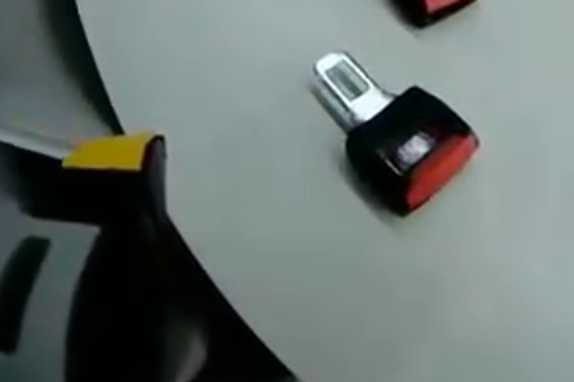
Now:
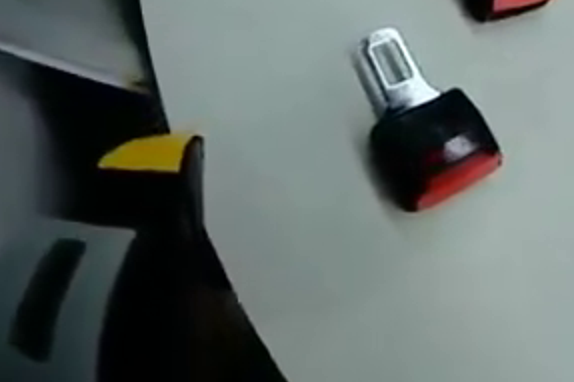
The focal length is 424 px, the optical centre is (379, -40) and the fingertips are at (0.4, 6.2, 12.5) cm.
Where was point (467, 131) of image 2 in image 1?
[436, 122]
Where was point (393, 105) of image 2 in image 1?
[357, 117]
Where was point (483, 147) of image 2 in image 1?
[456, 133]
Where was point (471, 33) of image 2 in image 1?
[413, 37]
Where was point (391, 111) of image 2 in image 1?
[356, 123]
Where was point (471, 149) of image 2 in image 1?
[444, 138]
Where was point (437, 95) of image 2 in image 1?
[396, 97]
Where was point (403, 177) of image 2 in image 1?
[386, 181]
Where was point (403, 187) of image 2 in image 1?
[389, 191]
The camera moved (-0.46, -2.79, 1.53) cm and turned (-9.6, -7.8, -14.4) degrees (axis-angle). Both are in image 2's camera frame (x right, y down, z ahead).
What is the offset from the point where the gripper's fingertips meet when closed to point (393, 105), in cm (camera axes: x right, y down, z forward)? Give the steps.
Same point in image 1: (357, 117)
Lens distortion: small
With the camera's turn undone = (357, 117) rotated by (9.6, 7.8, 14.4) degrees = (386, 38)
Disparity in y = 38 - 105 = -67 px
Pixels from centre = 38 - (-40) = 78 px
Depth = (focal length × move down - pixels from centre × move ahead) / disparity = (424 × (-2.79) - 78 × 1.53) / (-67) = (-1182.96 - 119.34) / (-67) = -1302.3 / (-67) = 19.4 cm
Right of the camera ≈ 0.7 cm
Down from the camera ≈ 6.9 cm
From the fingertips = (right, down, depth) - fingertips = (0.7, 6.9, 19.4) - (0.4, 6.2, 12.5) = (0.3, 0.7, 6.9) cm
Between the fingers? no
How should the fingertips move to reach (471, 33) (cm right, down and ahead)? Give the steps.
Same point in image 1: (413, 37)
Lens distortion: small
With the camera's turn undone = (413, 37) rotated by (9.6, 7.8, 14.4) degrees = (459, -20)
Disparity in y = -20 - 33 = -53 px
Pixels from centre = -20 - (-40) = 20 px
Depth = (focal length × move down - pixels from centre × move ahead) / disparity = (424 × (-2.79) - 20 × 1.53) / (-53) = (-1182.96 - 30.6) / (-53) = -1213.56 / (-53) = 22.9 cm
Right of the camera ≈ 5.1 cm
Down from the camera ≈ 4.0 cm
From the fingertips = (right, down, depth) - fingertips = (5.1, 4.0, 22.9) - (0.4, 6.2, 12.5) = (4.7, -2.2, 10.4) cm
Between the fingers? no
